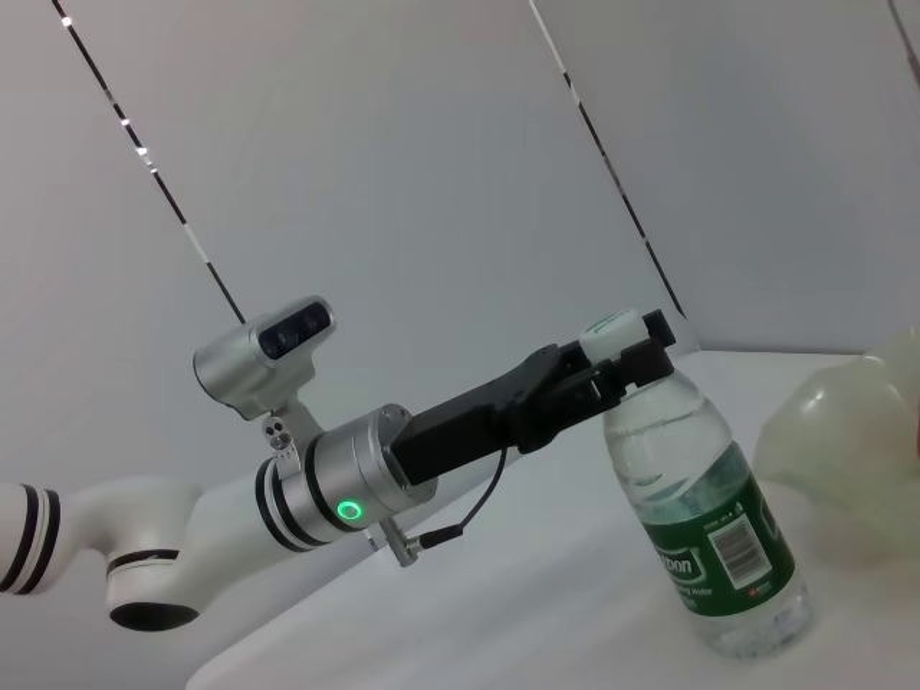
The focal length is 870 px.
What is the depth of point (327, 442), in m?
0.478
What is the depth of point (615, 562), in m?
0.587
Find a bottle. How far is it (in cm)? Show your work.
Position in the image: (682, 467)
Endpoints: (640, 388), (774, 650)
Apparent size = √((774 − 640)² + (650 − 388)²) = 294 px
Actual size ≈ 14.6 cm
Distance = focal length × actual size ÷ apparent size = 870 × 14.6 ÷ 294 = 43.2 cm
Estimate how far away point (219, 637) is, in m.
0.793
